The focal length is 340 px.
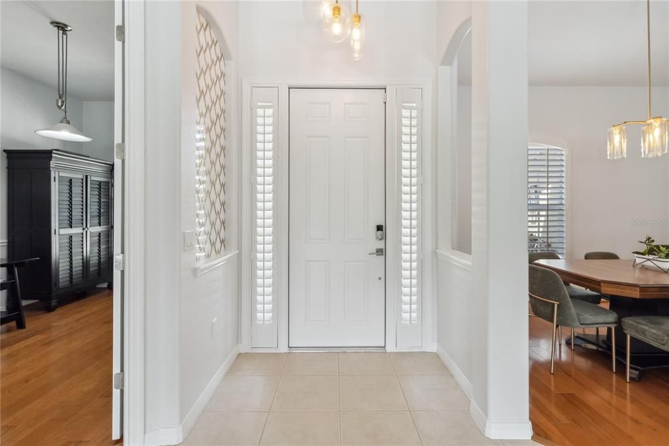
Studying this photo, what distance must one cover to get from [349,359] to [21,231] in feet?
14.2

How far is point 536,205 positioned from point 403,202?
3.13m

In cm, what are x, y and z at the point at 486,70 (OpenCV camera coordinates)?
(85, -85, 193)

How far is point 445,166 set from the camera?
118 inches

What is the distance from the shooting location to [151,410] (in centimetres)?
183

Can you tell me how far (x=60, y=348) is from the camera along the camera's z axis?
3.17 metres

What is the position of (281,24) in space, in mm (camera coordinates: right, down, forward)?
(-469, -1747, 3023)

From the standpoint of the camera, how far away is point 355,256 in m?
3.10

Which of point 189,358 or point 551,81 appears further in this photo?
point 551,81

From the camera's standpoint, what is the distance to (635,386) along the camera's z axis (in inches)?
98.5

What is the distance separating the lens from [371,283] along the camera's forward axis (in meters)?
3.10

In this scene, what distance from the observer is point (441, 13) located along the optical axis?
9.64ft

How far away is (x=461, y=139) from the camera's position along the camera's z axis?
4855mm

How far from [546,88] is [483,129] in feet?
12.9

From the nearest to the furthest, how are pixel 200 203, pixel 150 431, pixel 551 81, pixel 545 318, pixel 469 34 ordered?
pixel 150 431
pixel 200 203
pixel 545 318
pixel 469 34
pixel 551 81

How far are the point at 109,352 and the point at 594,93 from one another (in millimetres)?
6841

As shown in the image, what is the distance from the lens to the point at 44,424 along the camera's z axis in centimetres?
203

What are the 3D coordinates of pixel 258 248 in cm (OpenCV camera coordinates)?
(-67, 23, 302)

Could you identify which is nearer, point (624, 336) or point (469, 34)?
point (624, 336)

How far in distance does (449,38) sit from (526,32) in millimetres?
914

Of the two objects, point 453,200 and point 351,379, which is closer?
point 351,379

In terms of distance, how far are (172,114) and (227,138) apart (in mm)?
1062

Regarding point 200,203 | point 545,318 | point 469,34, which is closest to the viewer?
point 200,203
